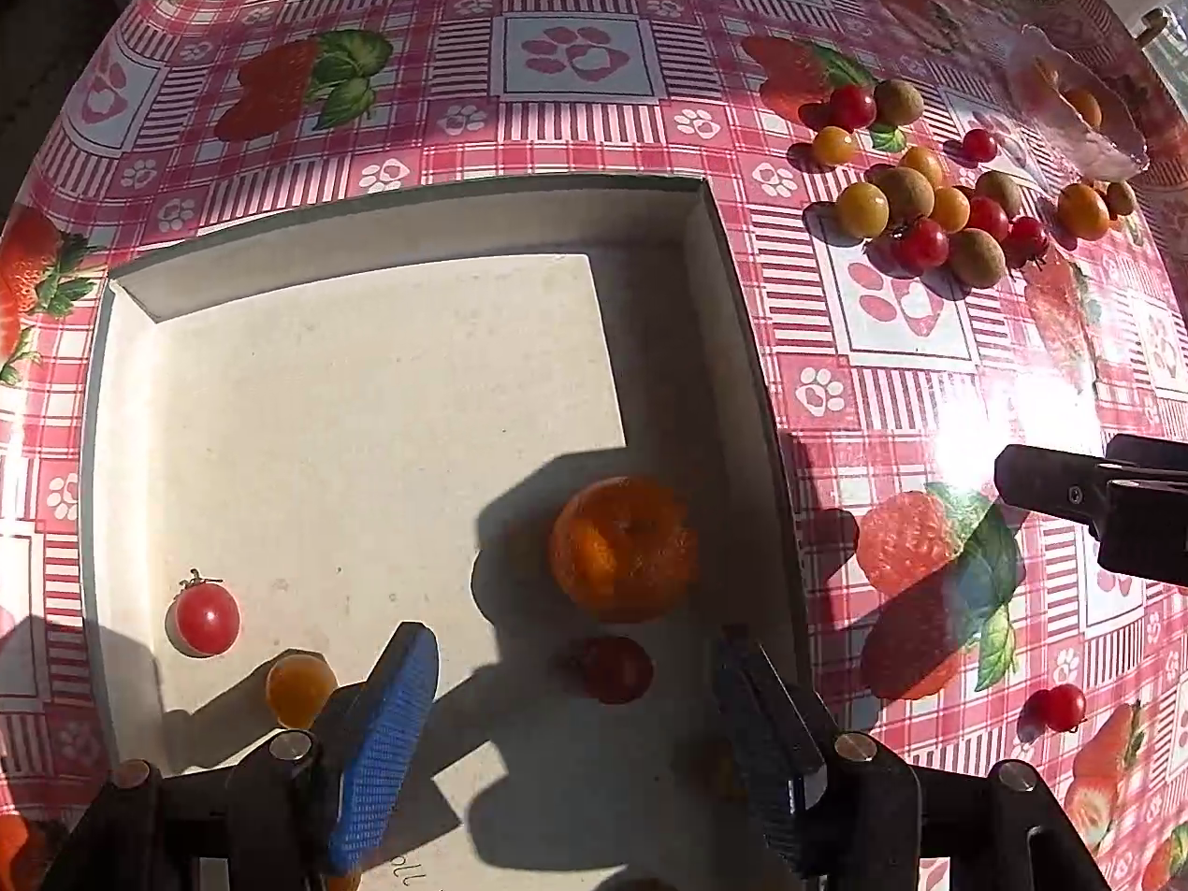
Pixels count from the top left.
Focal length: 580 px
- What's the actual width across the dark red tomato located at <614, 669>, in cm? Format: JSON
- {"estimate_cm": 2.0}
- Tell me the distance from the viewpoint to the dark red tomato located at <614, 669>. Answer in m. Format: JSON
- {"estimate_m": 0.153}
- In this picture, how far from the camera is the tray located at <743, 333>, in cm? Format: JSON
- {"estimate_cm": 15.6}
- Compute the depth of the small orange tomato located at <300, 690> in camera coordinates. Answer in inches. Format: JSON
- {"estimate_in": 5.6}
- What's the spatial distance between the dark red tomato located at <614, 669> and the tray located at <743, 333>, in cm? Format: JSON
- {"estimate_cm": 10.1}
